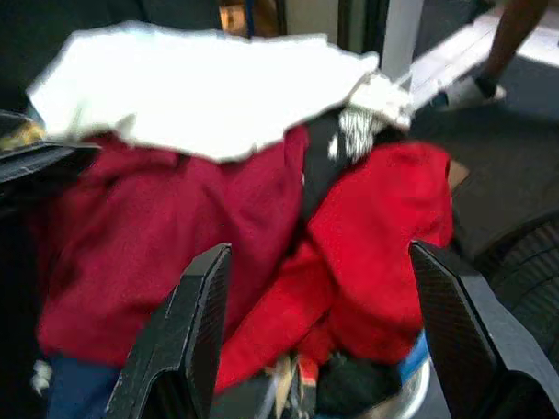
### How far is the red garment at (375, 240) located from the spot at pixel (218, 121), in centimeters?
12.5 cm

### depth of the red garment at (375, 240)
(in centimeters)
22.1 cm

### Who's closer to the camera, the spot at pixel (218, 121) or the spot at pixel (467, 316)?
the spot at pixel (467, 316)

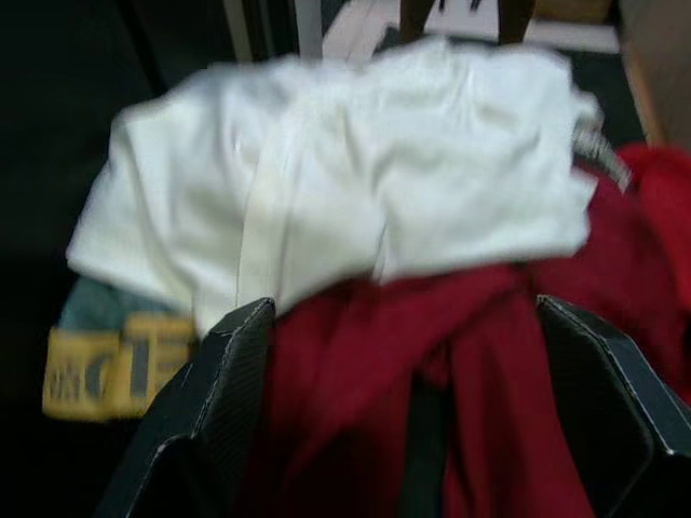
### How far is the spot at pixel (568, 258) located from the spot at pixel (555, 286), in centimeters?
1.4 cm

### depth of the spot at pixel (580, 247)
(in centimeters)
16.9 cm

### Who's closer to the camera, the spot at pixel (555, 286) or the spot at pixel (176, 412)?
the spot at pixel (176, 412)

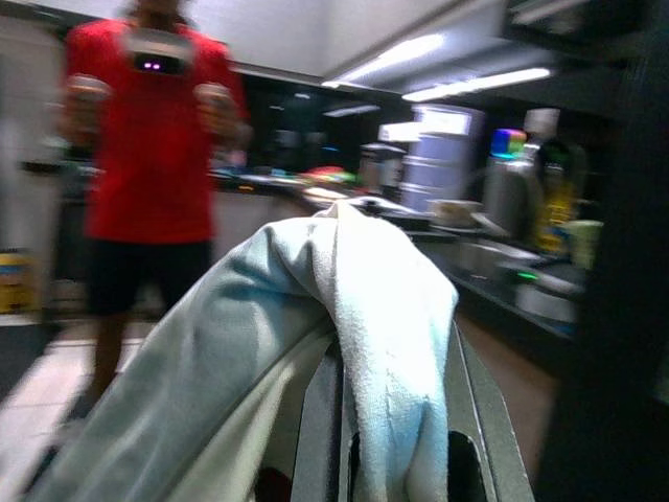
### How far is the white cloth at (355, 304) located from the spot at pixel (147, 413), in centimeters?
7.2 cm

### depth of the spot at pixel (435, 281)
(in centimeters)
8.8 cm

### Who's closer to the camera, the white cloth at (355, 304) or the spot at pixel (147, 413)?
the white cloth at (355, 304)

